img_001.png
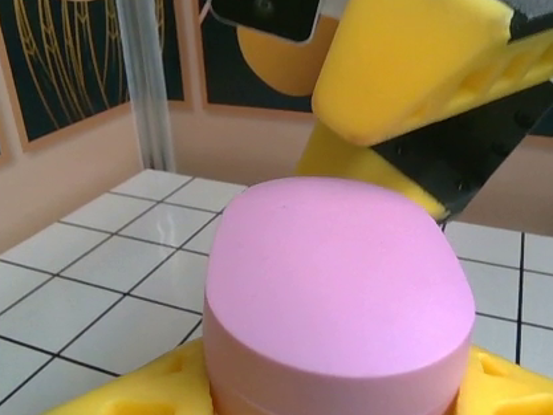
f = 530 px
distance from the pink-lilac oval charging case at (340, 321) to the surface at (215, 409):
2.3 centimeters.
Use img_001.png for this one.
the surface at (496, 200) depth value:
72.8 centimeters.
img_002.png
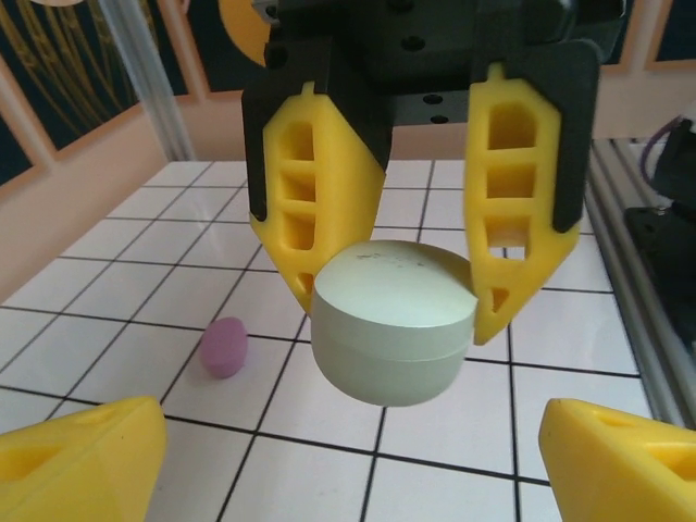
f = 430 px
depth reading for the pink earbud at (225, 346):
39.9 centimeters.
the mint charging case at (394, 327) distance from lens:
8.9 centimeters.
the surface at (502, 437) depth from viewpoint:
32.0 centimeters.
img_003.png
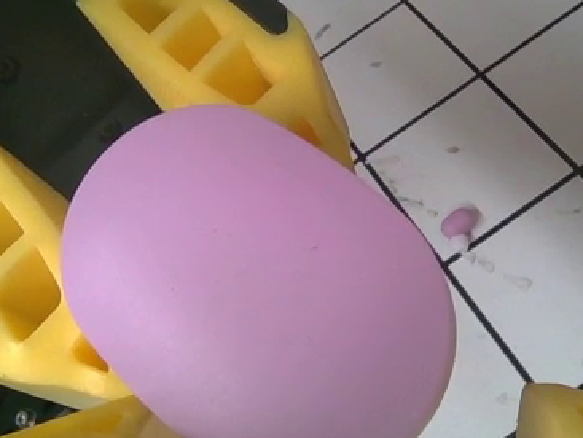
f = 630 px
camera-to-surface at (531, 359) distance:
33.3 centimeters.
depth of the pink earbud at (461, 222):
38.2 centimeters.
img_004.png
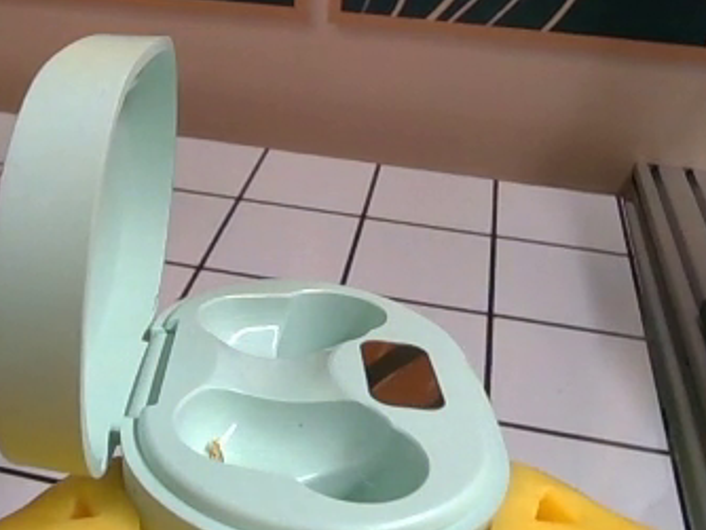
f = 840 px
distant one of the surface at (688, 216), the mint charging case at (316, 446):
The surface at (688, 216).
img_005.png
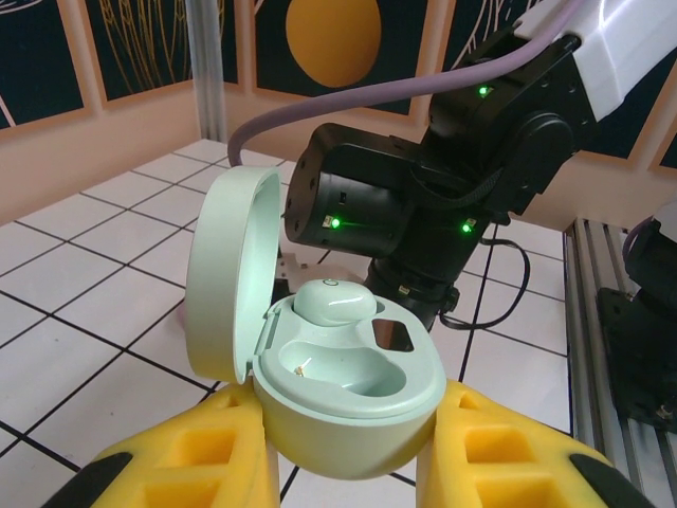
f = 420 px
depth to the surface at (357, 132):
23.6 centimeters.
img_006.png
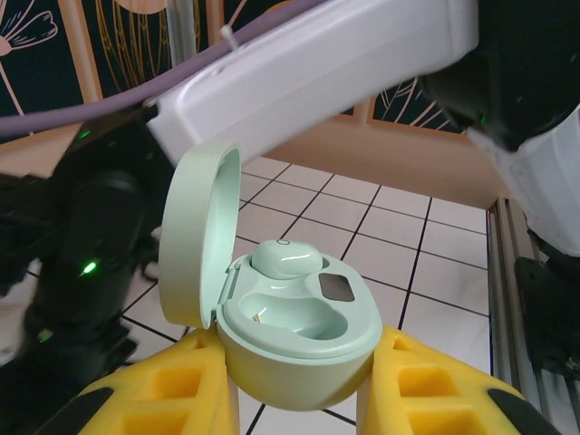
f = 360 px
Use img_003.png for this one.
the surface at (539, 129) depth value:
38.9 centimeters.
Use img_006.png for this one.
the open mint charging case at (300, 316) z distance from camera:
8.8 centimeters.
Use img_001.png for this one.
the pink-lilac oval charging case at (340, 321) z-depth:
6.5 centimeters.
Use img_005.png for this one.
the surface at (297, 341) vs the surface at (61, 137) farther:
The surface at (61, 137).
